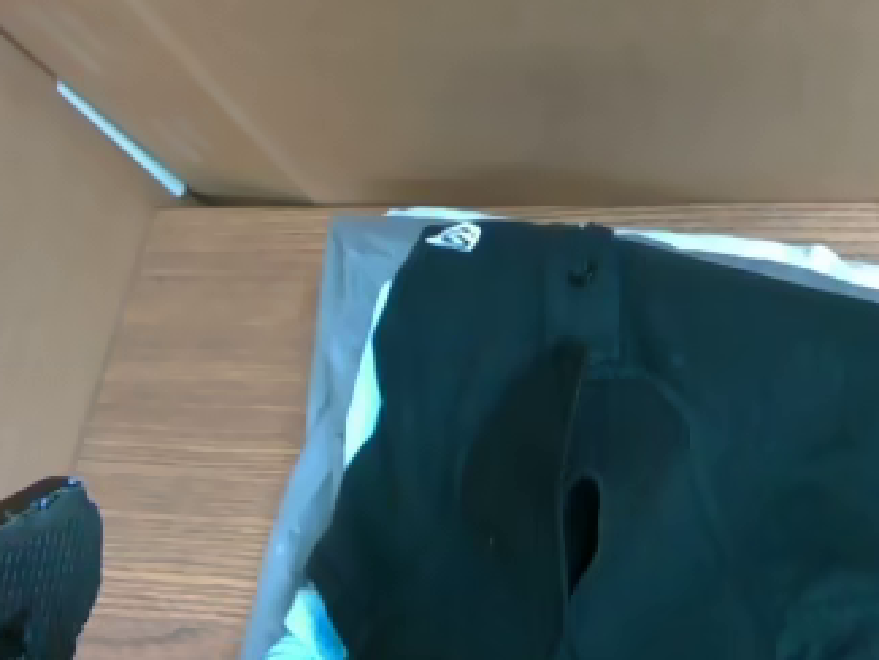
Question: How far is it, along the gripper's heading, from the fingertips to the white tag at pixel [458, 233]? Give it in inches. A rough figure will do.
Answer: 11 in

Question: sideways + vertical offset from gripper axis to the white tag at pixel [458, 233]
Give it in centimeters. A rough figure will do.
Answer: Left by 3 cm, down by 10 cm

